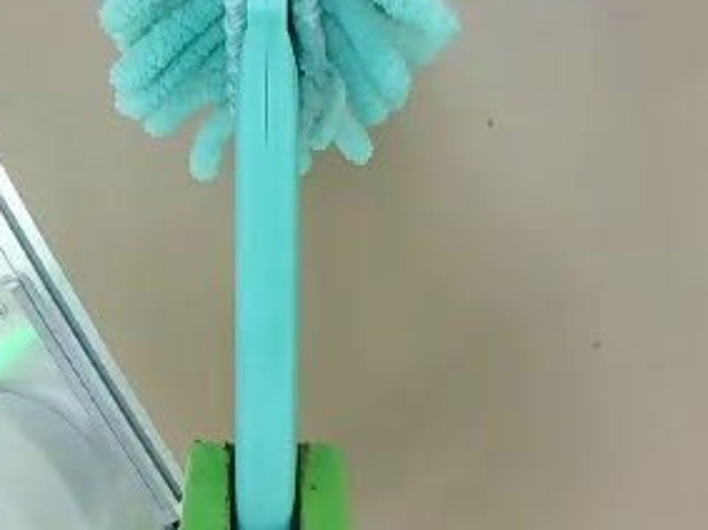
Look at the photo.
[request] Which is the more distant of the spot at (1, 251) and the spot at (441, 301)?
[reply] the spot at (1, 251)
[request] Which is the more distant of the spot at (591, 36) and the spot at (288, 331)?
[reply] the spot at (591, 36)
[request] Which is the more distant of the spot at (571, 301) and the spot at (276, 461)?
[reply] the spot at (571, 301)
